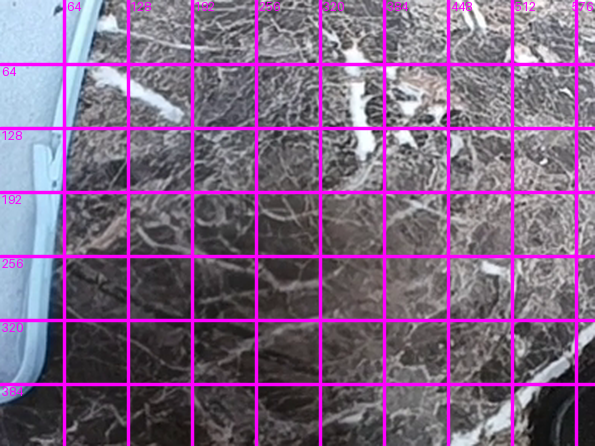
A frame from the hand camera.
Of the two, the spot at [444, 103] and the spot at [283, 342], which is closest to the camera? It's the spot at [283, 342].
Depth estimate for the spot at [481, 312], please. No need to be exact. Looks like 0.15 m.
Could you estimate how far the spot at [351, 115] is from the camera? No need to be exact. 0.16 m, roughly.
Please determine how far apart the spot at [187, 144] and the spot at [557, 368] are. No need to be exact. Estimated: 0.13 m.
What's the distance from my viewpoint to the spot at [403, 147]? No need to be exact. Around 0.16 m.
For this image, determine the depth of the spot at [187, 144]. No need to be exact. Roughly 0.14 m from the viewpoint.
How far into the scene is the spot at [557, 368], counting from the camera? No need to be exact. 0.15 m or so.
